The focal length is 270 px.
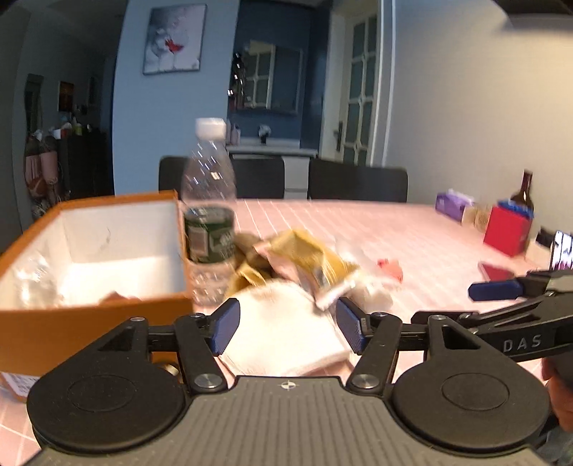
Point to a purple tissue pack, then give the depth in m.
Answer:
(453, 204), 0.823 m

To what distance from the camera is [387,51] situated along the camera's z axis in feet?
3.842

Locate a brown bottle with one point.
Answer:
(523, 190)

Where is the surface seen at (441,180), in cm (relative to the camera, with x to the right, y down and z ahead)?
(65.1, -25.5, 100.5)

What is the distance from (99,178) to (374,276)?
3670 millimetres

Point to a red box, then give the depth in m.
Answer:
(507,229), 0.560 m

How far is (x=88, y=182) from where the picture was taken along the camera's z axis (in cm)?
250.5

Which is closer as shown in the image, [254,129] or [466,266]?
[466,266]

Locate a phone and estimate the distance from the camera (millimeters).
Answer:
(496, 272), 462 millimeters

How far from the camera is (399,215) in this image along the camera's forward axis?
794 millimetres

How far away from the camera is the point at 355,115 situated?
1.803 metres

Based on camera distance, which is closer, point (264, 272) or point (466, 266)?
point (264, 272)

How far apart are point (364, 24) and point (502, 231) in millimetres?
1827

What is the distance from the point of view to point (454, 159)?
914mm

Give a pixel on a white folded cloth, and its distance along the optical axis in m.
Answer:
[283, 330], 0.289 m

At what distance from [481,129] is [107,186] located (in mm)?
3964

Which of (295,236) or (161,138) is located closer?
(295,236)

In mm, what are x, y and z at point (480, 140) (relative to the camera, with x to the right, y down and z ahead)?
(714, -373, 769)

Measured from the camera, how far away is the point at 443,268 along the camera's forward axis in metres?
0.478

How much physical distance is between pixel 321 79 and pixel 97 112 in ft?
11.095

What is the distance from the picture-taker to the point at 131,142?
1671mm

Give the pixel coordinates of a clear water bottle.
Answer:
(210,215)

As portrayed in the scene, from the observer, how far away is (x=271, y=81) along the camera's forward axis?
229.7cm
